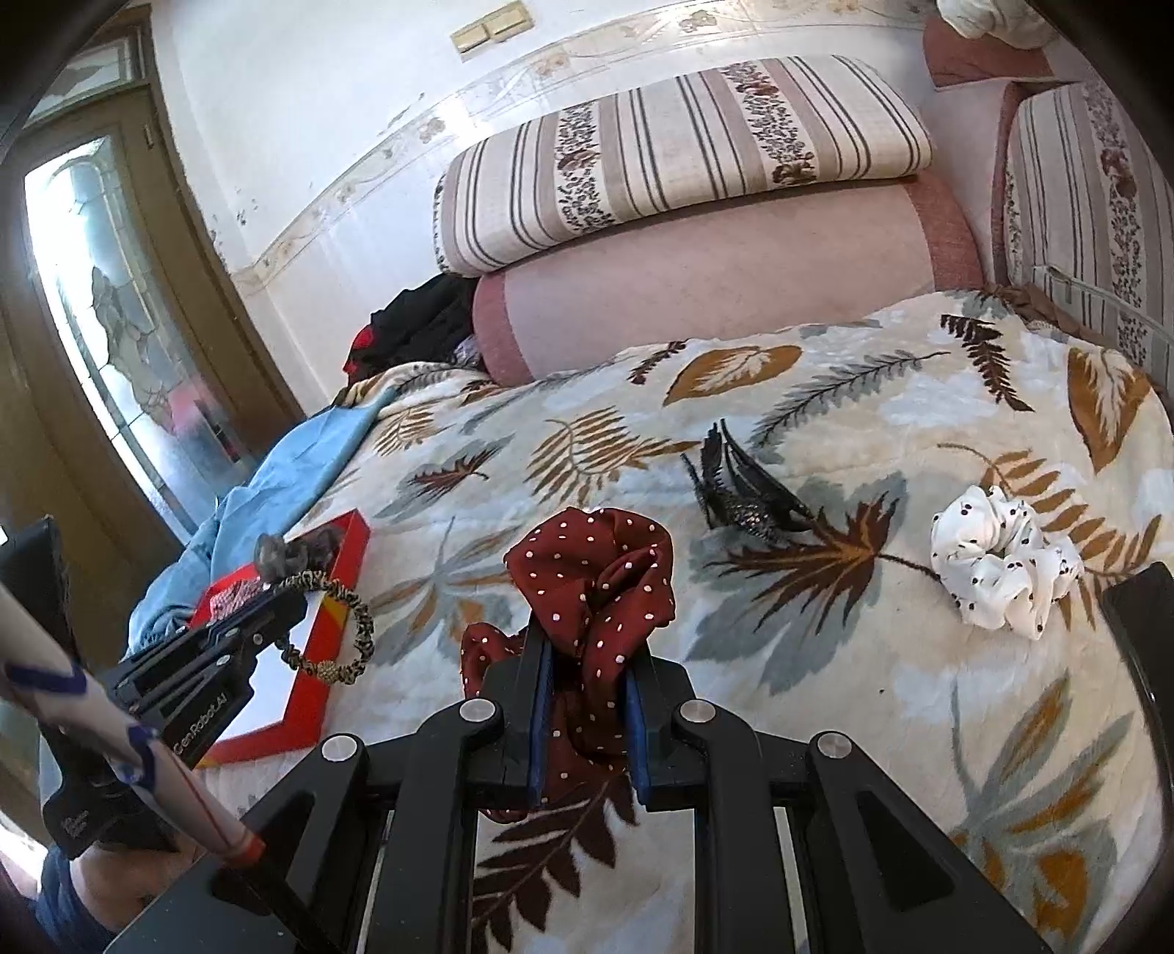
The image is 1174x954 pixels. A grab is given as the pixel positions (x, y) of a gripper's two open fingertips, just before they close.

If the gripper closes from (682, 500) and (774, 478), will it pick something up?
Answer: Yes

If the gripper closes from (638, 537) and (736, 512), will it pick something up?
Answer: No

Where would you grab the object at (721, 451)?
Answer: [[685, 524], [761, 458]]

